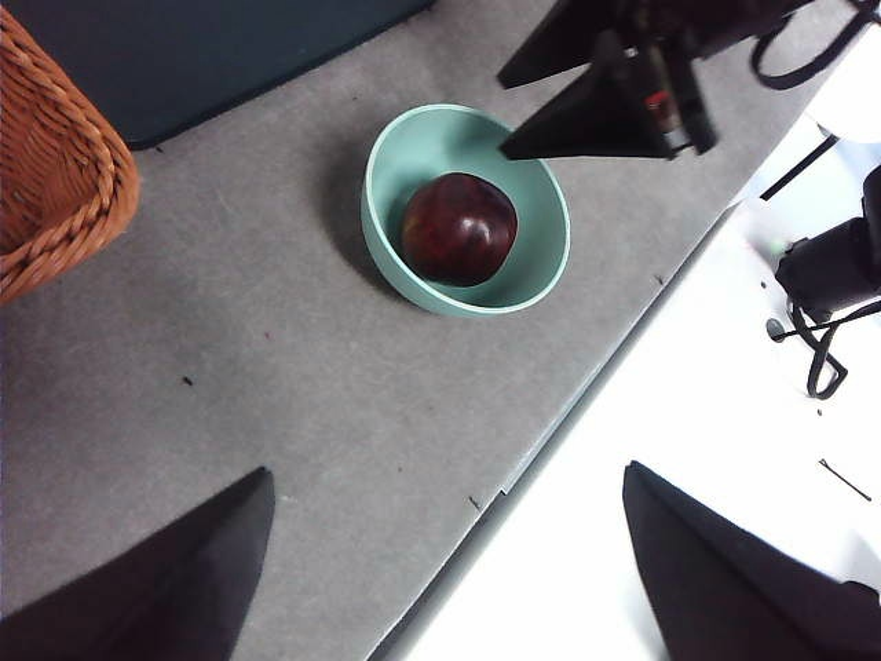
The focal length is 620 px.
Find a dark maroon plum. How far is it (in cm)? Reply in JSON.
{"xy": [460, 221], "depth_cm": 31.5}
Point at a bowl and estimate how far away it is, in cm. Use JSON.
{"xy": [442, 138], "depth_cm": 35.9}
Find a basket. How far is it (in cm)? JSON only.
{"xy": [69, 175], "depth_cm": 25.5}
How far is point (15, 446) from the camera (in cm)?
25.9
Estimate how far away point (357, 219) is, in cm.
36.0
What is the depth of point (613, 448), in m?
0.388
